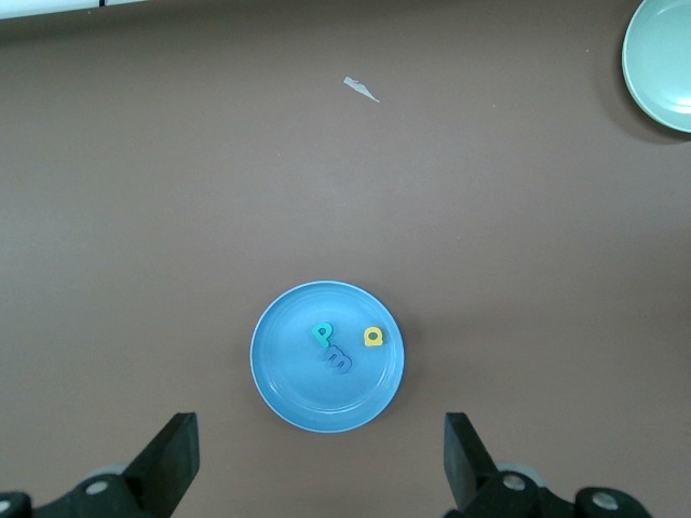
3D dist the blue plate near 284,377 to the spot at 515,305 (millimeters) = 319
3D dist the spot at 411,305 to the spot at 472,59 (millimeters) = 331
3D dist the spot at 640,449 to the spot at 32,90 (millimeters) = 946
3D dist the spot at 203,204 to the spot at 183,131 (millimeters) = 102
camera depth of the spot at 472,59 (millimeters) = 541
